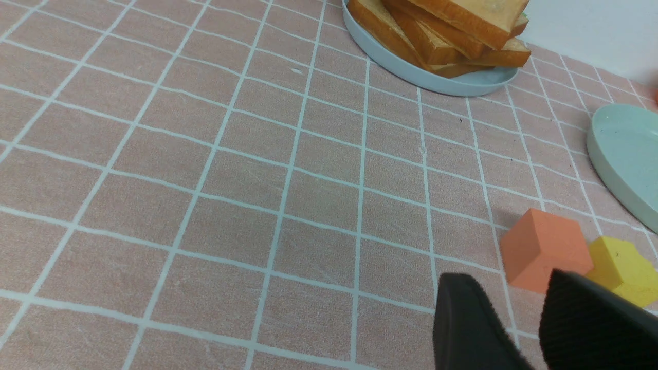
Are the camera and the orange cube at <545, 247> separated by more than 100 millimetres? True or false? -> true
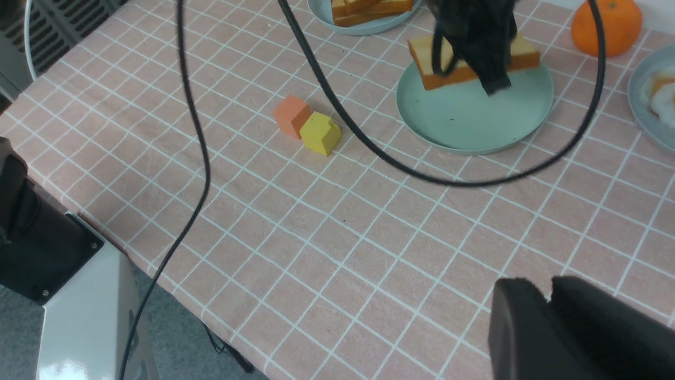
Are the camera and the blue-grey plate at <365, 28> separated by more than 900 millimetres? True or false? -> false
